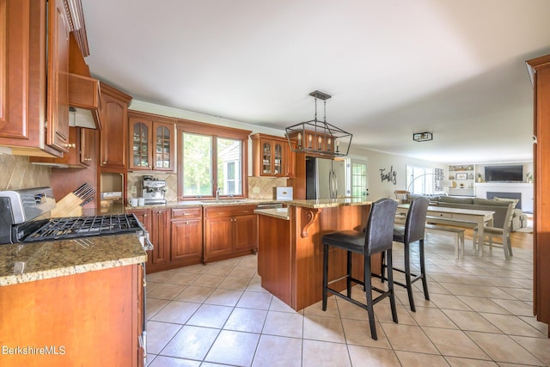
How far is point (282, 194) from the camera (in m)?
4.74
